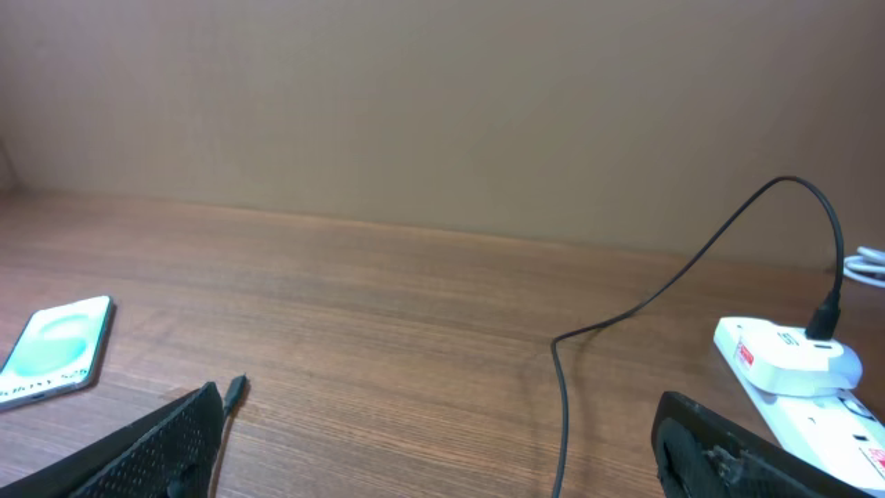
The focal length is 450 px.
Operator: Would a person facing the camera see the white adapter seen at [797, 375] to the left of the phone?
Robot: yes
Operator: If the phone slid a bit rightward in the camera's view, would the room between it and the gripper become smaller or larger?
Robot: smaller
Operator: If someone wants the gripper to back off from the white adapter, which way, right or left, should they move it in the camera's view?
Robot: left
